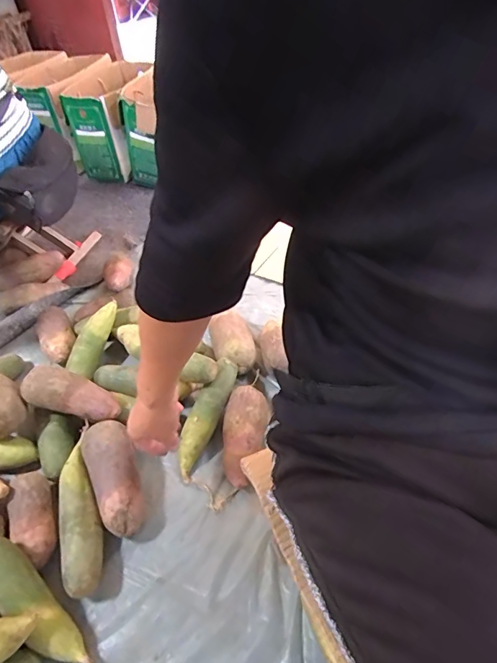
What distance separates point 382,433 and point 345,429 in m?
0.026

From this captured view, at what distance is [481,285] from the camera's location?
17.7 centimetres

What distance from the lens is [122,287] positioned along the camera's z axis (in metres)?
0.930

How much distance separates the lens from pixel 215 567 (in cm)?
57.5

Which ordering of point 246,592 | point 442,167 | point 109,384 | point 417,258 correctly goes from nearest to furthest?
point 442,167 → point 417,258 → point 246,592 → point 109,384

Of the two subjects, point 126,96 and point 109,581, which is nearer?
point 109,581

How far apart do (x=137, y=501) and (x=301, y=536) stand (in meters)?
0.394

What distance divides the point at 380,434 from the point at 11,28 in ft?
8.993

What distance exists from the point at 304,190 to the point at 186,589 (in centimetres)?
55.6

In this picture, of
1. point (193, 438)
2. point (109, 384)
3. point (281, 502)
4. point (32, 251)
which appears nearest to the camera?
point (281, 502)

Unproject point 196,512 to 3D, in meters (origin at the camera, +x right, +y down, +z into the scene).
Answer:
(-0.077, 0.272, 0.638)

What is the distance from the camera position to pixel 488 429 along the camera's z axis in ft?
0.750

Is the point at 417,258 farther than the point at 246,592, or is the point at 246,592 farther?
the point at 246,592

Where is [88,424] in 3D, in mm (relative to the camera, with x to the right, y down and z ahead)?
(-265, 153, 702)

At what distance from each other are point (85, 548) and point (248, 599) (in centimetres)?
22.4

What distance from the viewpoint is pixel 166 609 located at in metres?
0.545

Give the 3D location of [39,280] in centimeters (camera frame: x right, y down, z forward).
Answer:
(-49.5, -12.0, 100.6)

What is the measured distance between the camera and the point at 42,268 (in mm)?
991

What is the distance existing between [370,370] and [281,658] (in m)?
0.429

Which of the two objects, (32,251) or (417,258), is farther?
(32,251)

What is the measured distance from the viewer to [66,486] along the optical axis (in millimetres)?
619

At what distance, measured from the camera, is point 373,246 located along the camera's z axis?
0.191 m

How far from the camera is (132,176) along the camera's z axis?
1379 millimetres
